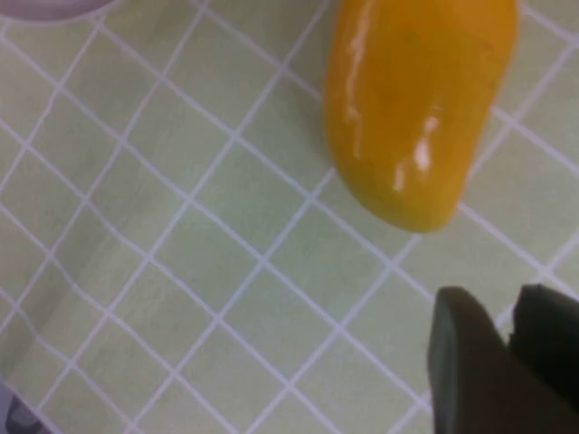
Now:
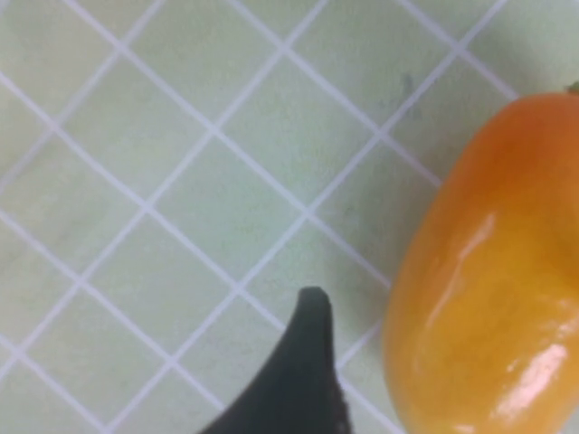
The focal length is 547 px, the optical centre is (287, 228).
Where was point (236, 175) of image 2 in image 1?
out of view
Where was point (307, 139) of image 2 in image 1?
out of view
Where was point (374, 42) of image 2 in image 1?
out of view
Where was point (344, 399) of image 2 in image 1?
on the gripper
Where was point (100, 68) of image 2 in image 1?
out of view
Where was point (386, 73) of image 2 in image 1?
out of view
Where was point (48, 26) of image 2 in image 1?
out of view
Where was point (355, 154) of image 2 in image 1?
out of view
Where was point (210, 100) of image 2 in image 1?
out of view
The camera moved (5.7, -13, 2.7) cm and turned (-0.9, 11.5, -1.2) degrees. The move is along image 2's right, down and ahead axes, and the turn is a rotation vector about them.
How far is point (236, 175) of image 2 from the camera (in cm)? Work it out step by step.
Same point in image 1: out of view, so can't triangulate
Depth: about 22.0 cm
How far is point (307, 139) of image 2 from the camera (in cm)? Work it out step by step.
Same point in image 1: out of view, so can't triangulate
Depth: about 21.6 cm
